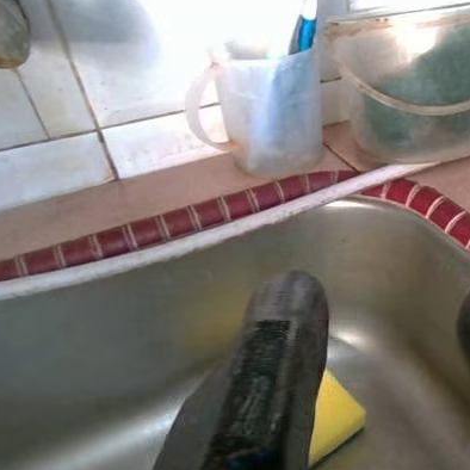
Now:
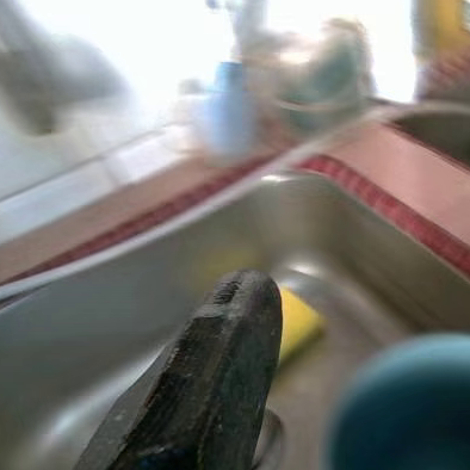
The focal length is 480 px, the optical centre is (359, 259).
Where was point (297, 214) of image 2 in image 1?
[358, 260]
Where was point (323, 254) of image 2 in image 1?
[378, 321]
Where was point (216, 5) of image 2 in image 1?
out of view
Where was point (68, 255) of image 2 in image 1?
[10, 266]
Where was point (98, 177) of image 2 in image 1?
[87, 158]
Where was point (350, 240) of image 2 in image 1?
[428, 311]
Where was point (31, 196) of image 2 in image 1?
out of view
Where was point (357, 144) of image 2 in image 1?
[463, 178]
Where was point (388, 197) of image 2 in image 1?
out of view
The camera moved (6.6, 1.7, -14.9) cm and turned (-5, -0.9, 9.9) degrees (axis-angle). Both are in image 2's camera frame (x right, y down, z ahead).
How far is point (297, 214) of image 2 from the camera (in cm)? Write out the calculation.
Same point in image 1: (358, 260)
Lens distortion: small
Corrected for the turn = (358, 260) rotated by (5, 0.9, -9.9) degrees = (362, 218)
Parallax in x = 362 - 297 = 65 px
Pixels from centre = 362 - 359 = 3 px
Depth = (focal length * move right - pixels from centre * move ahead) / parallax = (480 * 6.6 - 3 * (-14.9)) / 65 = (3168 - (-44.7)) / 65 = 3212.7 / 65 = 49.4 cm
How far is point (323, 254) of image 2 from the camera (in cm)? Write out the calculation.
Same point in image 1: (378, 321)
Lens distortion: small
Corrected for the turn = (378, 321) rotated by (5, 0.9, -9.9) degrees = (392, 274)
Parallax in x = 392 - 323 = 69 px
Pixels from centre = 392 - 359 = 33 px
Depth = (focal length * move right - pixels from centre * move ahead) / parallax = (480 * 6.6 - 33 * (-14.9)) / 69 = (3168 - (-491.7)) / 69 = 3659.7 / 69 = 53.0 cm
